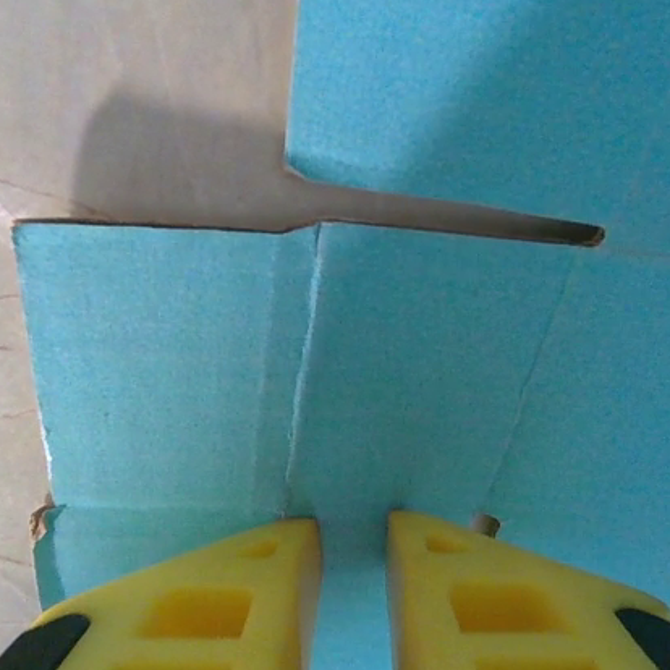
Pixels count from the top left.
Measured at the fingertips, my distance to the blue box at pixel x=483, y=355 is 4 cm.
